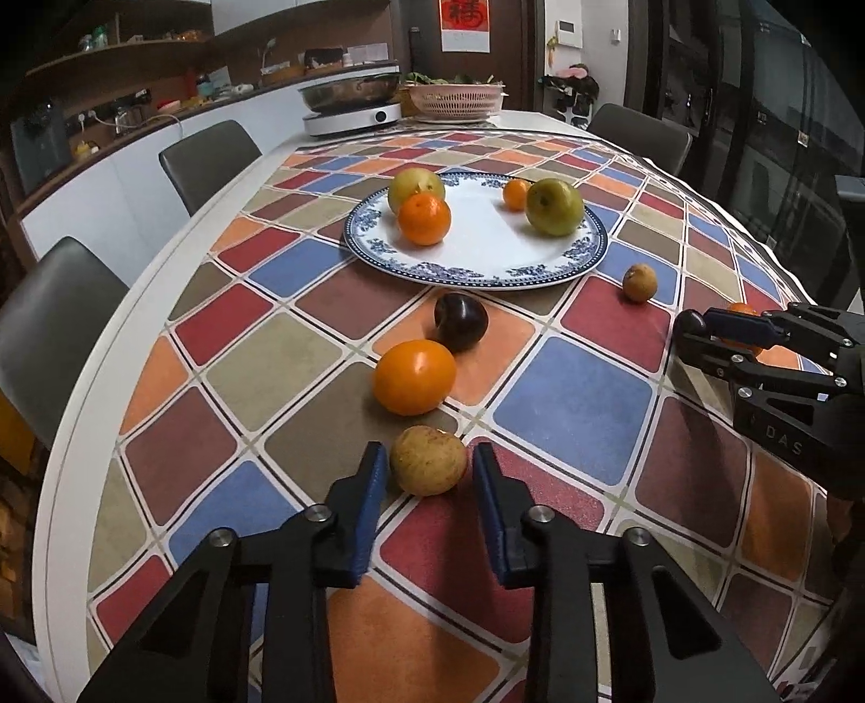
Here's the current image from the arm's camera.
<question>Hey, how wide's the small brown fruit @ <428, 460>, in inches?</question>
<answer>1.1</answer>
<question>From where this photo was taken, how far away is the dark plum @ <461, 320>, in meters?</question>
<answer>0.159</answer>
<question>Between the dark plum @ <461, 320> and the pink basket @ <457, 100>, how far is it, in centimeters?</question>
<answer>70.1</answer>
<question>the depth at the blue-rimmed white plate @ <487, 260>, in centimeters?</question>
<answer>22.0</answer>
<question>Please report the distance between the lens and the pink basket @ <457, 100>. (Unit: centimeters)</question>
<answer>56.3</answer>
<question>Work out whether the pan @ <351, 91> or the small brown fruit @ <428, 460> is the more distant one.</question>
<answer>pan</answer>
